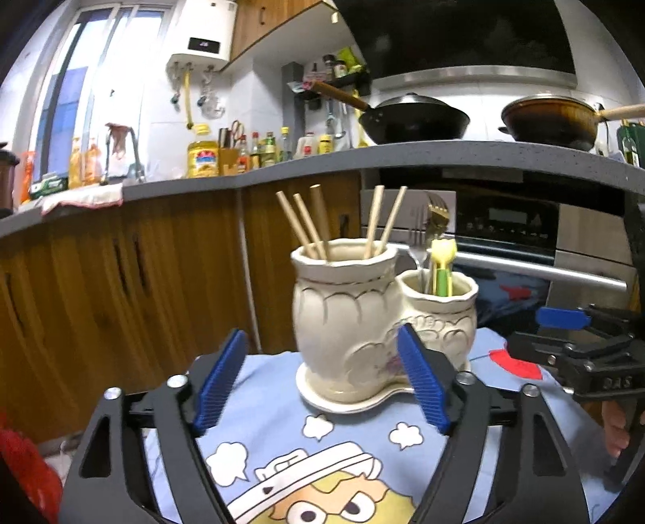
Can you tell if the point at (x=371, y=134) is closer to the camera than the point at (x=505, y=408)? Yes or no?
No

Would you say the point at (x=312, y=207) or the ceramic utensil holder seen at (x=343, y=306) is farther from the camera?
point at (x=312, y=207)

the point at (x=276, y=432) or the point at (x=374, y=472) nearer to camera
point at (x=374, y=472)

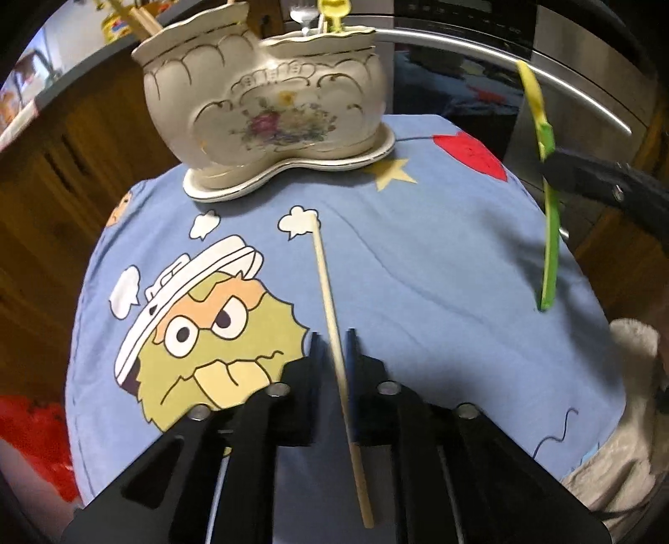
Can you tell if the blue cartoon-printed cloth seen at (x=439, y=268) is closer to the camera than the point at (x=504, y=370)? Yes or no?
No

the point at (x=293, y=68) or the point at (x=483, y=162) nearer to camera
point at (x=293, y=68)

